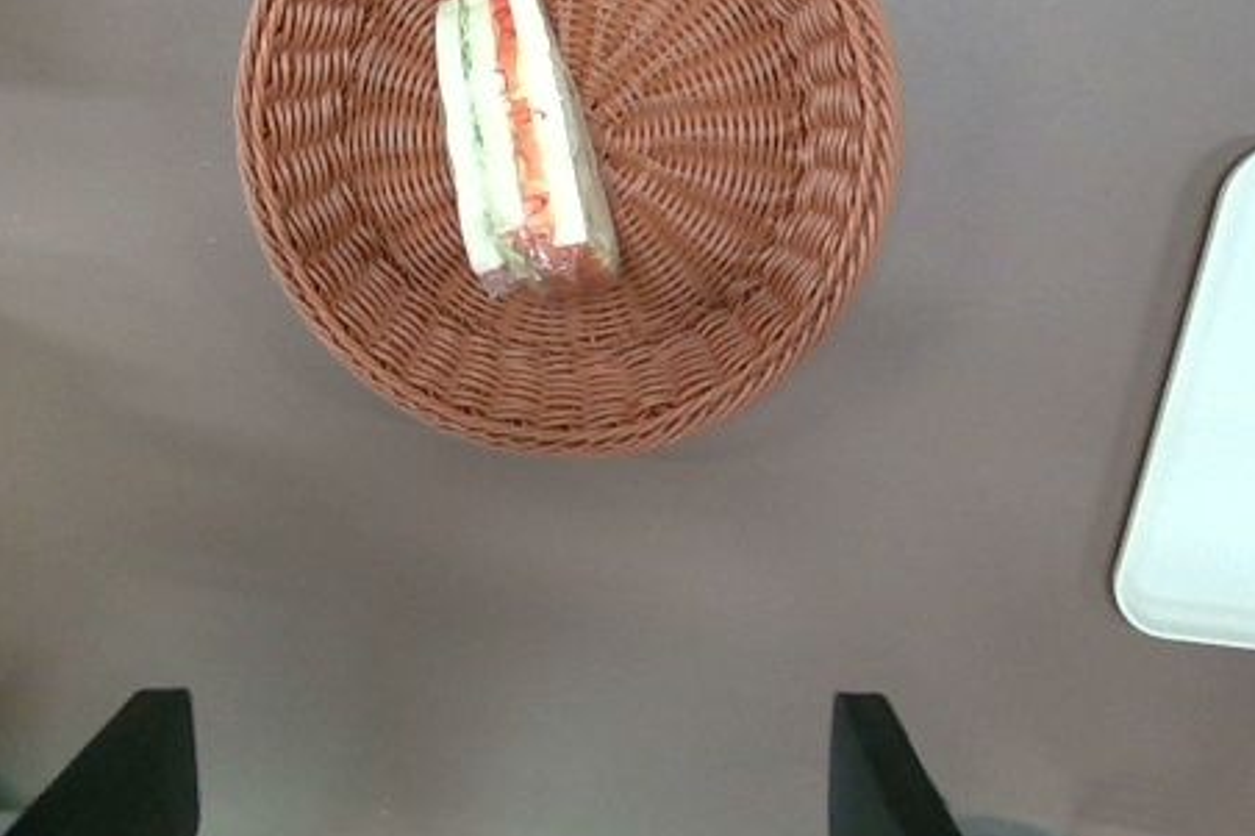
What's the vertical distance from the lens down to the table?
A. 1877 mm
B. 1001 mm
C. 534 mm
C
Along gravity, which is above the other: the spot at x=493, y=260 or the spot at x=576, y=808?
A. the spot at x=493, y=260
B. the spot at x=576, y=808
A
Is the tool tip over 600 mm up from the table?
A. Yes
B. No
B
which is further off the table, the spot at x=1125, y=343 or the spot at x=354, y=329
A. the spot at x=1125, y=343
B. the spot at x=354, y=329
B
